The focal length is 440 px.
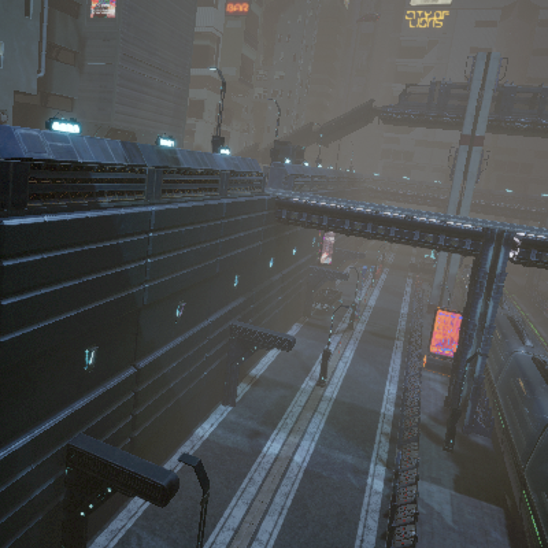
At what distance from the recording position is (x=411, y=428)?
84.4 ft

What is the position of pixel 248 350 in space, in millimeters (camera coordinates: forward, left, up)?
(24952, 1501, -4073)

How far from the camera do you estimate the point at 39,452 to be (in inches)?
492

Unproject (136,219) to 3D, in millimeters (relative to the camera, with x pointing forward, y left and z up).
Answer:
(14255, 4623, 1859)

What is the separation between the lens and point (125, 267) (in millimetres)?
14350

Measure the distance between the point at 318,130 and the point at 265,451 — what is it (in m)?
42.4

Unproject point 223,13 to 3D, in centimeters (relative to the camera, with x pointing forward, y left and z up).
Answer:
(5415, 668, 3458)

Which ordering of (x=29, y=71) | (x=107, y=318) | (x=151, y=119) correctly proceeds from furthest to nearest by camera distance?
(x=151, y=119) > (x=29, y=71) > (x=107, y=318)

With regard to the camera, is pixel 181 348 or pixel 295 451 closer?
pixel 181 348

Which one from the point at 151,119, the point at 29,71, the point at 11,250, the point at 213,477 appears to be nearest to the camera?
the point at 11,250

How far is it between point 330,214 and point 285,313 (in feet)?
40.8

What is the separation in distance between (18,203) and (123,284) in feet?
15.7

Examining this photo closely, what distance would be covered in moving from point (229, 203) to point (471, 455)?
18.6 m

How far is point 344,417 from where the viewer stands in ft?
88.0

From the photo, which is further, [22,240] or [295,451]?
[295,451]

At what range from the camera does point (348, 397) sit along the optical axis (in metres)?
29.1

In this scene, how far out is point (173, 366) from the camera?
63.0 ft

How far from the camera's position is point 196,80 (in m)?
57.6

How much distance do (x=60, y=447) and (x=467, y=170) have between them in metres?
44.2

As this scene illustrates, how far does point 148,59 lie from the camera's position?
29492 mm

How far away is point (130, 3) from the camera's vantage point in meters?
26.5

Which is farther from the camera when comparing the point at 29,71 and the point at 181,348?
the point at 29,71

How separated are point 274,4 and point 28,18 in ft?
191
